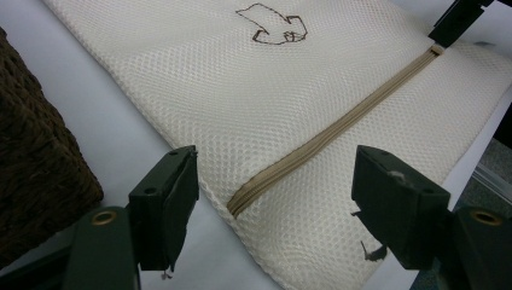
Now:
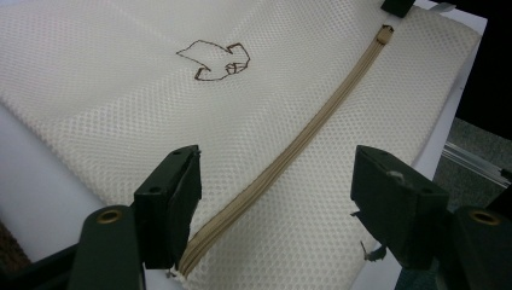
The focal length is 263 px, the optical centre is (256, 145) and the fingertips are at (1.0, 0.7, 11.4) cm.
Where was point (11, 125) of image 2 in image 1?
[79, 55]
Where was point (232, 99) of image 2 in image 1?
[288, 65]
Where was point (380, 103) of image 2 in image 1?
[430, 102]
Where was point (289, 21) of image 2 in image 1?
[347, 8]
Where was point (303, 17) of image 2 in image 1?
[361, 9]
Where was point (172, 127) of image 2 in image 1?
[228, 80]
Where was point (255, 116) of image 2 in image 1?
[311, 84]
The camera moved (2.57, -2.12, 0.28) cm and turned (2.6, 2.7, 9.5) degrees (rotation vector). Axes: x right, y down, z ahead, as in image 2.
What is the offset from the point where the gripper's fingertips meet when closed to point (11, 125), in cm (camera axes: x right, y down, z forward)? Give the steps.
Same point in image 1: (79, 55)
Lens distortion: small
Without the rotation = (79, 55) rotated by (-2.6, -2.7, -9.5) degrees = (51, 97)
Disparity in x = 51 - 11 = 40 px
Pixels from centre = 51 - 256 = -205 px
Depth = (focal length · move right - pixels from centre · move ahead) / disparity = (263 · 2.57 - (-205) · 0.28) / 40 = (675.91 - (-57.4)) / 40 = 733.31 / 40 = 18.3 cm
Right of the camera ≈ -17.2 cm
Down from the camera ≈ -1.4 cm
From the fingertips = (right, down, depth) - fingertips = (-17.2, -1.4, 18.3) - (1.0, 0.7, 11.4) = (-18.2, -2.1, 6.9) cm
Between the fingers? no
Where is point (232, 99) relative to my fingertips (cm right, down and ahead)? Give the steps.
Same point in image 1: (288, 65)
Lens distortion: small
Without the rotation = (288, 65) rotated by (-2.6, -2.7, -9.5) degrees = (263, 75)
Disparity in x = 263 - 232 = 31 px
Pixels from centre = 263 - 256 = 7 px
Depth = (focal length · move right - pixels from centre · move ahead) / disparity = (263 · 2.57 - 7 · 0.28) / 31 = (675.91 - 1.96) / 31 = 673.95 / 31 = 21.7 cm
Right of the camera = (x - centre x) · depth / focal length = (232 - 256) · 21.7 / 263 = -2.0 cm
Down from the camera = (y - centre y) · depth / focal length = (99 - 145) · 21.7 / 263 = -3.8 cm
From the fingertips = (right, down, depth) - fingertips = (-2.0, -3.8, 21.7) - (1.0, 0.7, 11.4) = (-3.0, -4.5, 10.3) cm
Between the fingers? no
